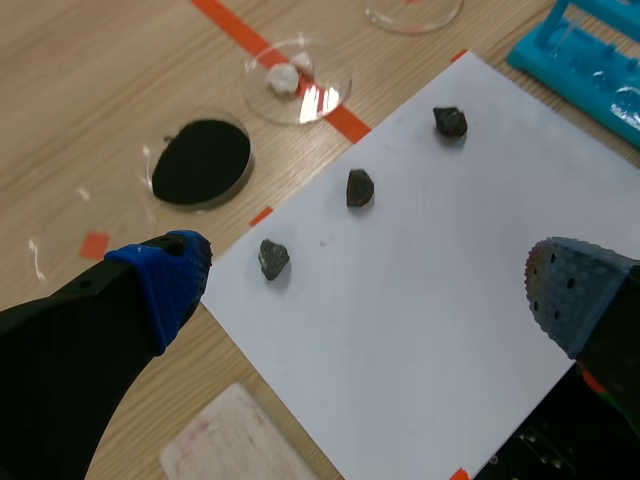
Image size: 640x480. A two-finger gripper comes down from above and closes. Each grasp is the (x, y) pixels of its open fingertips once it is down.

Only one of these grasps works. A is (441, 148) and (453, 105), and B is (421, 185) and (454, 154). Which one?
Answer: A

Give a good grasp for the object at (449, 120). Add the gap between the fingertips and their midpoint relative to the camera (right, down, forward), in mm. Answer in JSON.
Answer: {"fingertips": [[445, 149], [449, 105]], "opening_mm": 41, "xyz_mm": [95, -92, 300]}

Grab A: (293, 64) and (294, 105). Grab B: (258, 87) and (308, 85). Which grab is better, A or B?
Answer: B

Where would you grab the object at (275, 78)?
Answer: [[259, 66], [312, 103]]

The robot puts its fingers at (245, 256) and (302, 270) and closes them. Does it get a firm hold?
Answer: Yes

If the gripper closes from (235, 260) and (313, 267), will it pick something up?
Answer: Yes

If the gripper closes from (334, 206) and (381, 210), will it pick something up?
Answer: No

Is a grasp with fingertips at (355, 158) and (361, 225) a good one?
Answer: Yes

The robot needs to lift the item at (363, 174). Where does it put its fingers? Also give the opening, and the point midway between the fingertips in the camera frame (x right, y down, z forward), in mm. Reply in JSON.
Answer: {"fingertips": [[332, 191], [387, 190]], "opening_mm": 40, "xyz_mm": [26, -41, 285]}

